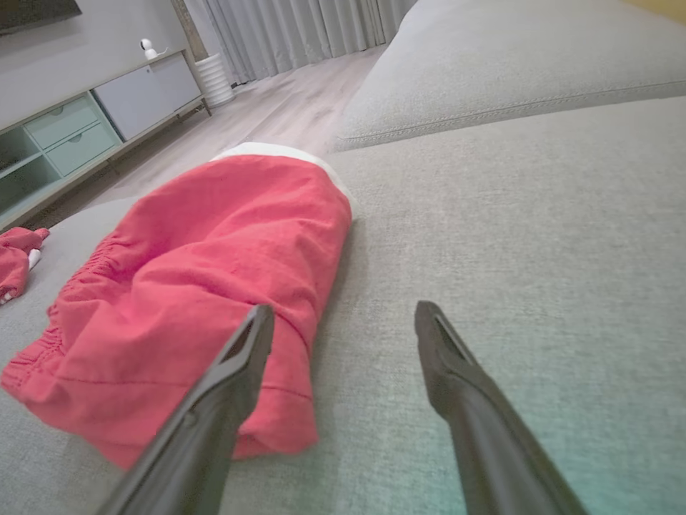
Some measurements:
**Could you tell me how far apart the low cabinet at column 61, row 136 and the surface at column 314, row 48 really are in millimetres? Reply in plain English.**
Around 2442 millimetres.

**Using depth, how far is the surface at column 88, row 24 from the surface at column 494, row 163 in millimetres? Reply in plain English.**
About 3111 millimetres, straight-line.

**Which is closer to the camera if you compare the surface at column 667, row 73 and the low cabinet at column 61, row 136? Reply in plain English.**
It looks like the surface at column 667, row 73 is nearer.

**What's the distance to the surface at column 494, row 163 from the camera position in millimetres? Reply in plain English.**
Its depth is about 252 millimetres.

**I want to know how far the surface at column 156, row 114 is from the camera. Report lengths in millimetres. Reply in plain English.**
The surface at column 156, row 114 sits about 2399 millimetres away.

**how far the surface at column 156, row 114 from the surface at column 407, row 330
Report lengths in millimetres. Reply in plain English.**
Straight line: 2764 millimetres.

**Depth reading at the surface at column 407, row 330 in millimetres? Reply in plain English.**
Approximately 157 millimetres.

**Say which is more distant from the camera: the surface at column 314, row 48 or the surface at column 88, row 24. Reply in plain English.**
My answer is the surface at column 314, row 48.

